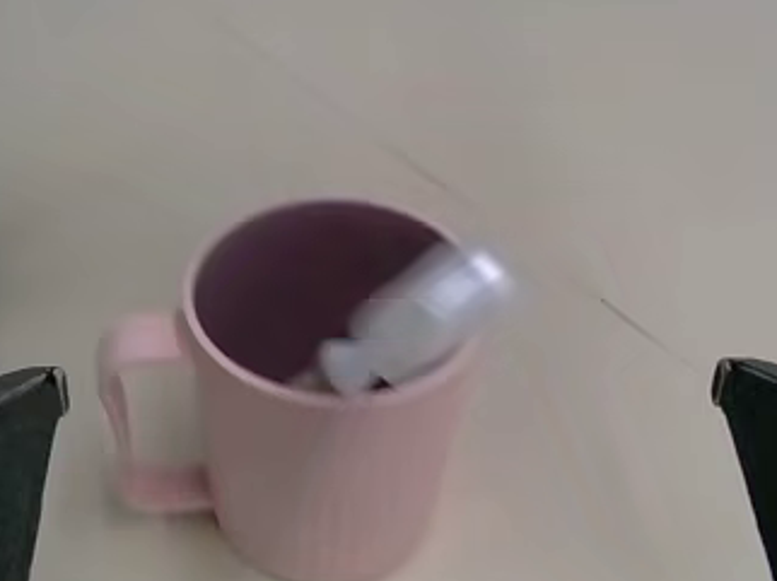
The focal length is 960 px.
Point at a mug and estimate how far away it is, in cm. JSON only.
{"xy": [317, 483], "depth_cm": 24.8}
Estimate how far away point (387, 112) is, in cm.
50.6
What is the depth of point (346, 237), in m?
0.273
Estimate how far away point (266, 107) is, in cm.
50.1
